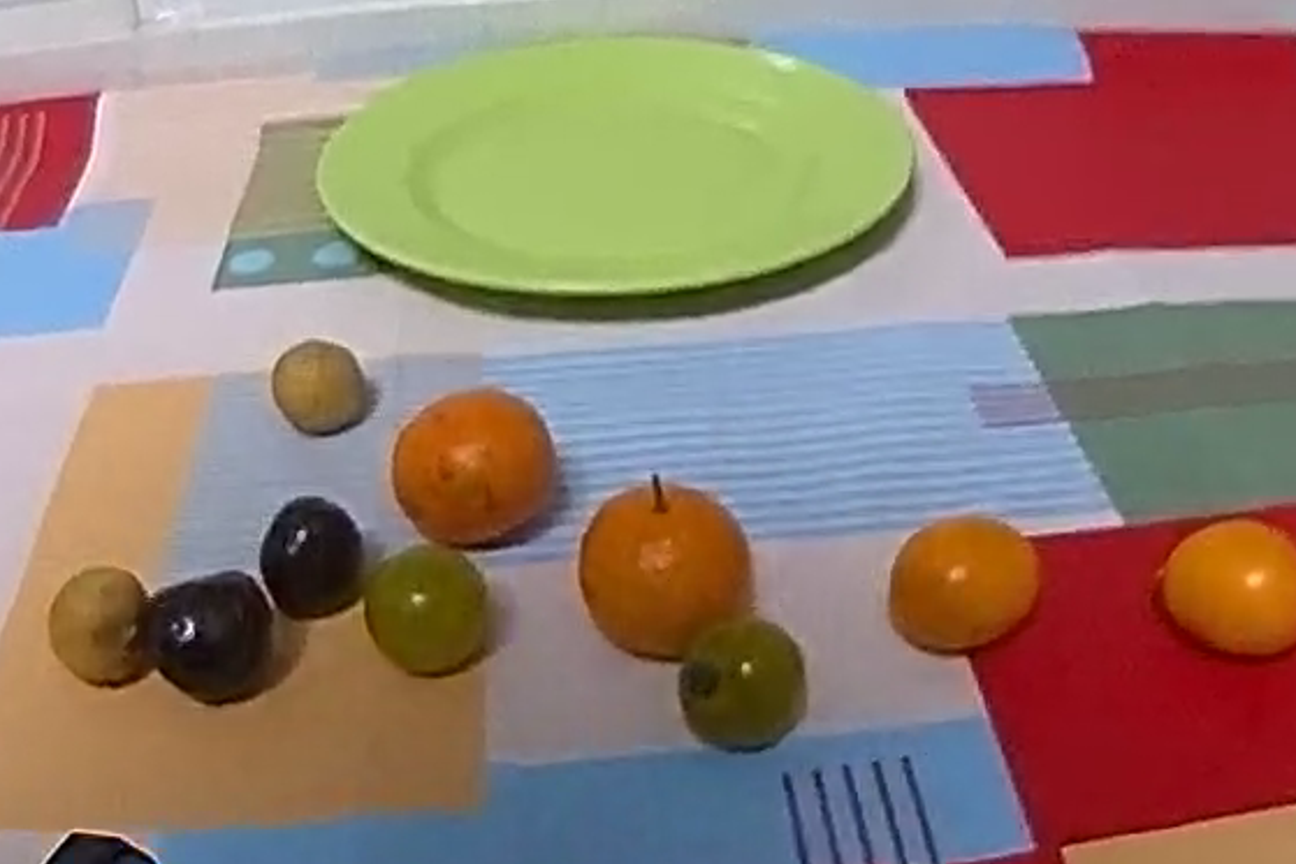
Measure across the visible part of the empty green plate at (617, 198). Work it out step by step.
True size ≈ 21.9 cm
Edges: (316, 172), (916, 172)
Size in the image = 916 − 316 = 600 px
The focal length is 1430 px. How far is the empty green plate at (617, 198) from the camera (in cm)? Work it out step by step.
Distance from the camera = focal length × true size ÷ size in the image = 1430 × 21.9 ÷ 600 = 52.2 cm
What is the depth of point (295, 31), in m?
0.587
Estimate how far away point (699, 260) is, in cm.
46.6
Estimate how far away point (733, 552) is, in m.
0.322
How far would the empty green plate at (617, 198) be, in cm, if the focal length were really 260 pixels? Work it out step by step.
Distance from the camera = focal length × true size ÷ size in the image = 260 × 21.9 ÷ 600 = 9.5 cm
